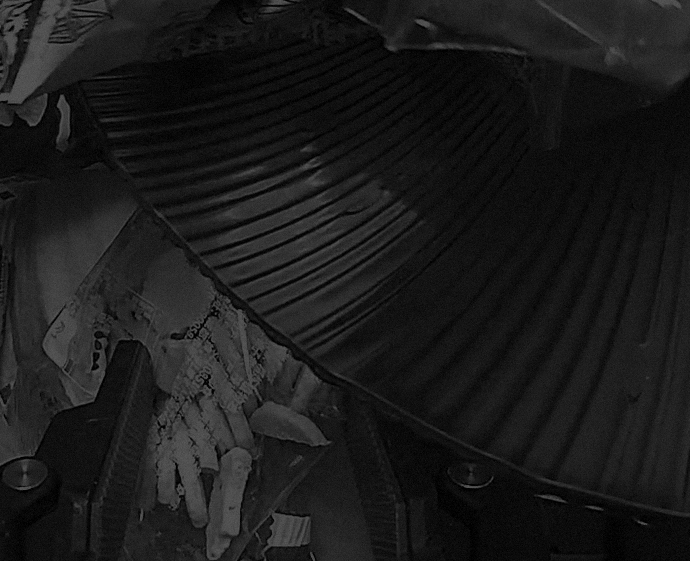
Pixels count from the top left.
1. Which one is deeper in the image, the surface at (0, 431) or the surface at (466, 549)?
The surface at (0, 431) is the more distant one.
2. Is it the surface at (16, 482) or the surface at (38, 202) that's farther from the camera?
The surface at (38, 202) is more distant.
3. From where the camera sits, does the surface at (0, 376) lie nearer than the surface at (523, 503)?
no
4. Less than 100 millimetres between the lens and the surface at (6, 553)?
yes
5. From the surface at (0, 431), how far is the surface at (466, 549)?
Roughly 253 millimetres in a straight line.
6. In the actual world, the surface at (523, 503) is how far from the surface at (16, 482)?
Straight line: 71 millimetres.
